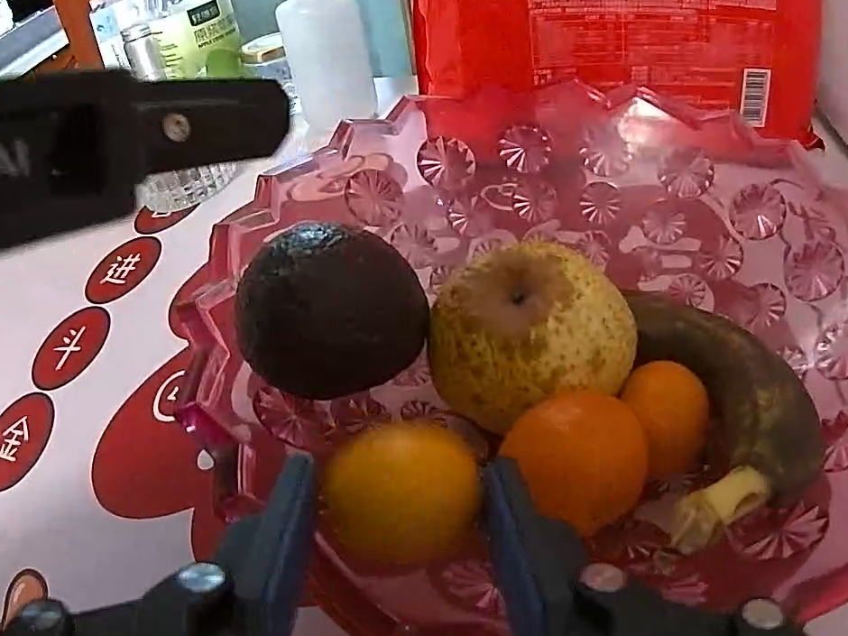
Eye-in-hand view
If someone meant to list the browned banana and the speckled yellow round pear from right to left but mistakenly went left to right, which would they name first, the speckled yellow round pear or the browned banana?
a) the speckled yellow round pear
b) the browned banana
a)
From the camera's view, is it untrue that the avocado is not to the right of the browned banana?
a) yes
b) no
b)
If the yellow-orange mandarin at (400, 490) were turned to face the speckled yellow round pear, would it be facing to the left or right in the photo?
a) left
b) right
b)
If the picture loses rows of pixels from its top, does the yellow-orange mandarin at (400, 490) outlast the speckled yellow round pear?
a) yes
b) no
a)
